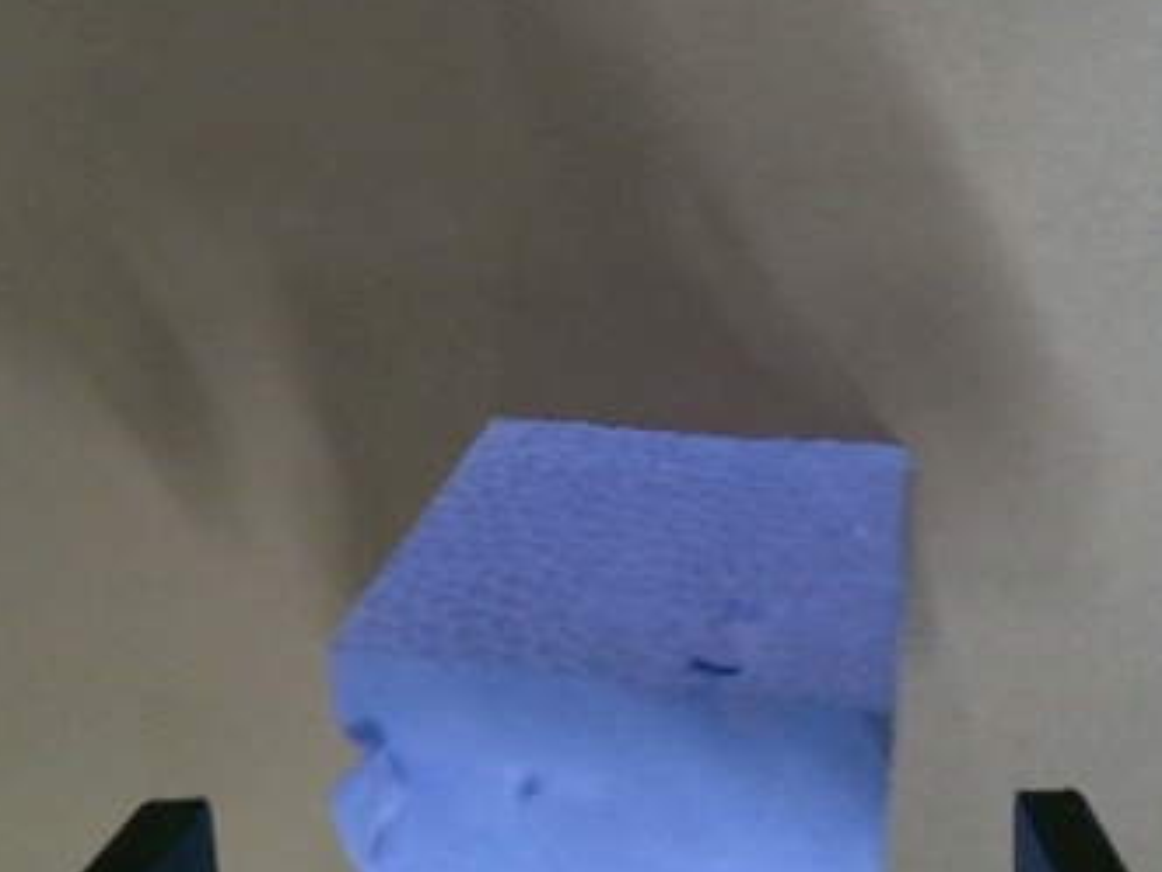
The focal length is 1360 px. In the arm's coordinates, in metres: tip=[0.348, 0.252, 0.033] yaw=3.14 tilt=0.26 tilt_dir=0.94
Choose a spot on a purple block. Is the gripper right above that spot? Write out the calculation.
Purple block: at (631, 793)
Spot straight below the gripper: (619, 817)
Error right in the image ~ 0.006 m
Error up in the image ~ 0.020 m
Image right, in the arm's axes = (cos(yaw), sin(yaw)) = (cos(3.14), sin(3.14)) = (-1.000, 0.002)
Image up, in the arm's axes = (-sin(yaw), cos(yaw)) = (-0.002, -1.000)
Move = error right * image right + error up * image up = 0.006 * (-1.000, 0.002) + 0.020 * (-0.002, -1.000) = (-0.006, -0.020) m
New position = tip + move = (0.348, 0.252) + (-0.006, -0.020) = (0.342, 0.232) m
Length of the move = sqrt((-0.006)**2 + (-0.020)**2) = 0.021 m
Lined up (within 0.02 m)? 0.021 >= 0.02, so no
